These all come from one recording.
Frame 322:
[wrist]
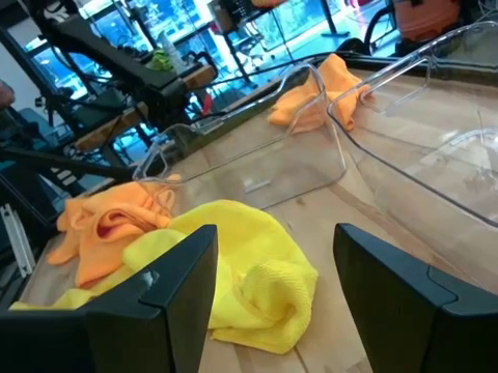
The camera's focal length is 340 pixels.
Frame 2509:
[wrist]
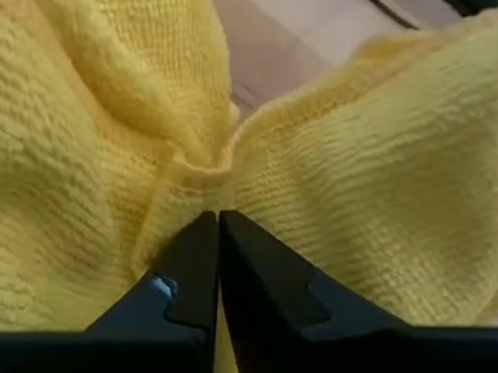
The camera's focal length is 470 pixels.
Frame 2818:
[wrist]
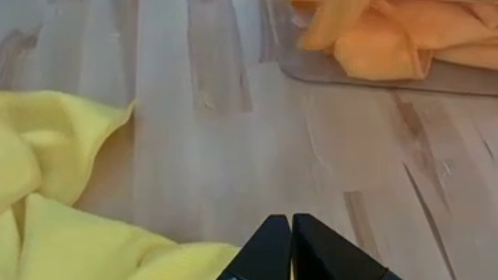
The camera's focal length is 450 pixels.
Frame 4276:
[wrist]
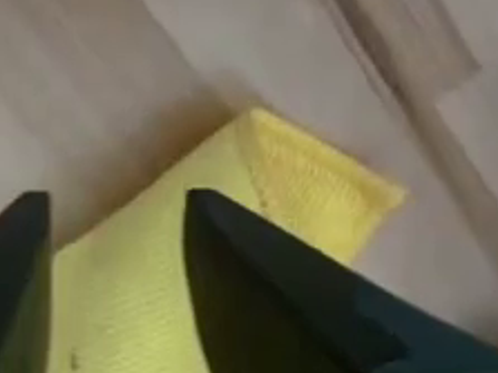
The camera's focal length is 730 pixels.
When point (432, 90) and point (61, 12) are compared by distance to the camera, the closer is point (61, 12).
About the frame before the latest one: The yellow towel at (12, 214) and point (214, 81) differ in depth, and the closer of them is the yellow towel at (12, 214).
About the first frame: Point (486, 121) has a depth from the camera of 351 mm.
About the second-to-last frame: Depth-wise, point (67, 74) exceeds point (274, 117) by 49 mm.
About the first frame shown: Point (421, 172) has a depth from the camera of 334 mm.
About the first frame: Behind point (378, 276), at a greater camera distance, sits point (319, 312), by 179 mm.
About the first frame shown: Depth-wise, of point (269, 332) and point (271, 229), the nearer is point (269, 332).
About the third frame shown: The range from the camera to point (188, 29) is 394 mm.
